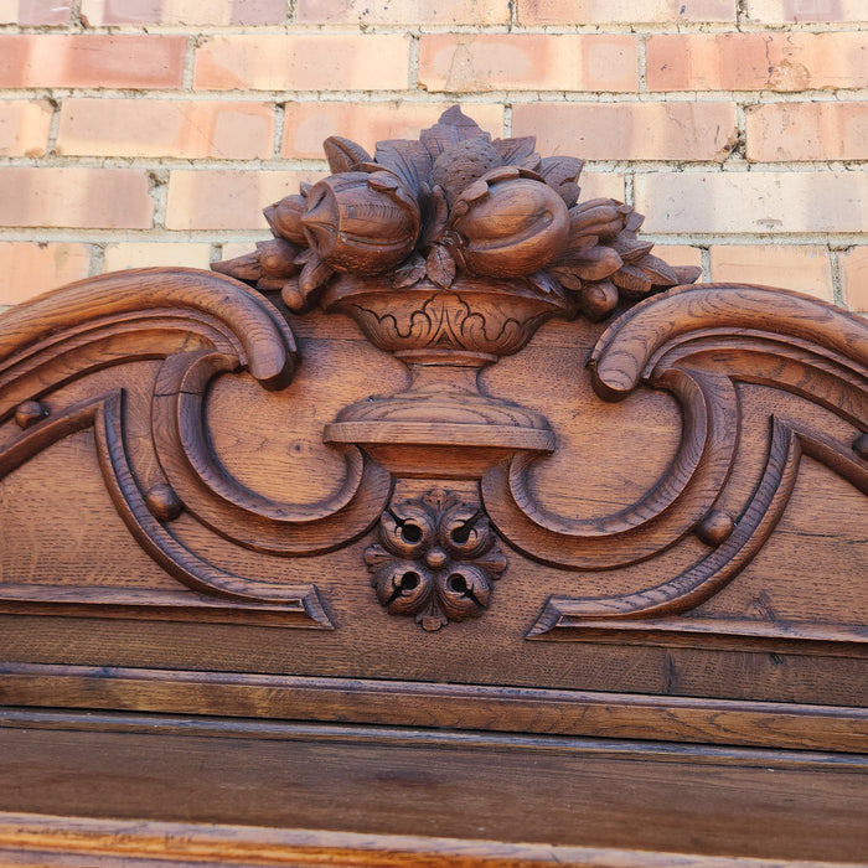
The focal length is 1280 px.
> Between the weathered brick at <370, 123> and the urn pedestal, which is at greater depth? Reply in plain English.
The weathered brick, it's more distant.
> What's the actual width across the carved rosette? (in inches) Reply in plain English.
About 3.9in across.
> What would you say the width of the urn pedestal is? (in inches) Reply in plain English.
Something like 7.4in.
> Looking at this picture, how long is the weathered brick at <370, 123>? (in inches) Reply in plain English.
8.1in or so.
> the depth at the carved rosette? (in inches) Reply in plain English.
Roughly 37.4in from the viewpoint.
